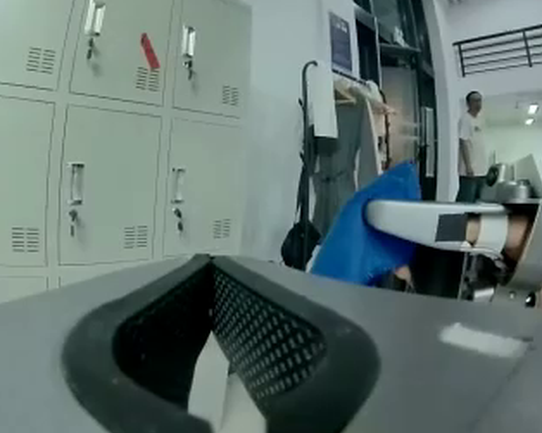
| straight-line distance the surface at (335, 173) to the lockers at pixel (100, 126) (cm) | 131.1 |
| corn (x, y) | Not visible |
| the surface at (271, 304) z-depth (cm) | 8.7 |
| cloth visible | Yes |
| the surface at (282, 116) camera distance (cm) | 153.3 |
